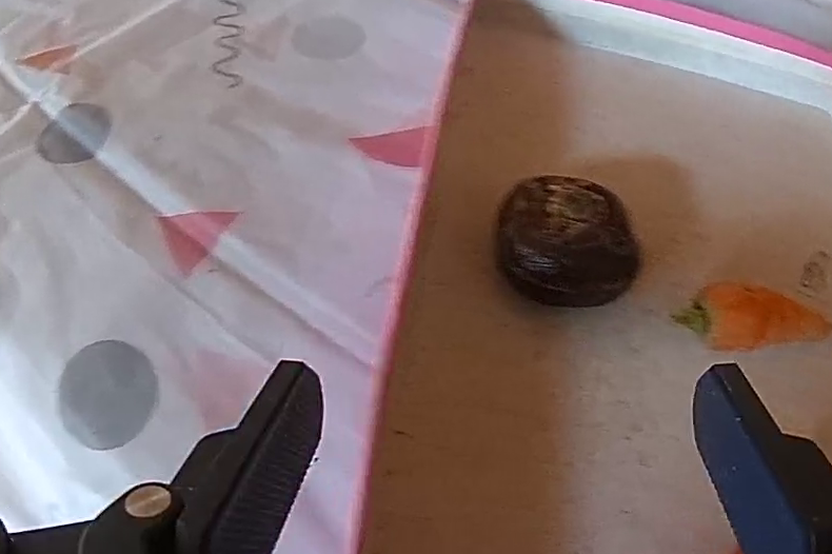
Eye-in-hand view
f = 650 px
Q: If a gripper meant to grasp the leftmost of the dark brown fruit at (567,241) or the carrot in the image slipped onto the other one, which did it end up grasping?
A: The carrot.
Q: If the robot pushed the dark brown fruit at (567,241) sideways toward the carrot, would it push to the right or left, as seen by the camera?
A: Right.
